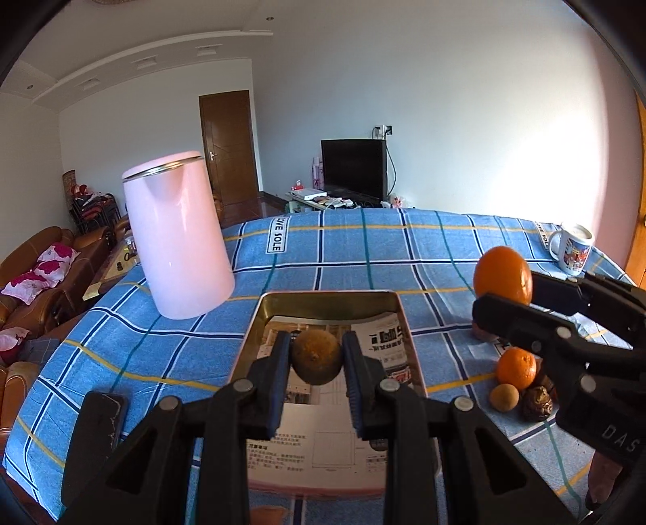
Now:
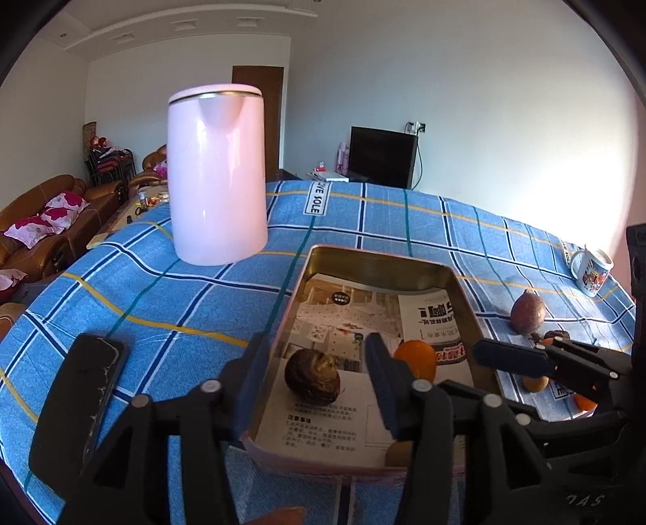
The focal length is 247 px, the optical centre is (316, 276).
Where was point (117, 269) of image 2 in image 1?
[109, 332]
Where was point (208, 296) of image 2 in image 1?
[185, 348]
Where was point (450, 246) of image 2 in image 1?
[412, 259]
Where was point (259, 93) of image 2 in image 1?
[200, 155]
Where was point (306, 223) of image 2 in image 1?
[269, 262]
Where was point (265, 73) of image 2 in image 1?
[232, 99]
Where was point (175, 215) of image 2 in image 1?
[148, 278]
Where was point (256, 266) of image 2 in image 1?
[224, 314]
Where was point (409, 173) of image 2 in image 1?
[383, 179]
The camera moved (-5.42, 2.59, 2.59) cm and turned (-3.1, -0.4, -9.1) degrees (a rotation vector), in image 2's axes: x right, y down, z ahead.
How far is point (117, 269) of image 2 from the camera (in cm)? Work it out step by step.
Match in image 1: (109, 332)
Lens distortion: too large to triangulate
Estimated depth ~ 22.5 cm
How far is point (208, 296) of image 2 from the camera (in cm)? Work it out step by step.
Match in image 1: (185, 348)
Lens distortion: too large to triangulate
Estimated depth ~ 23.1 cm
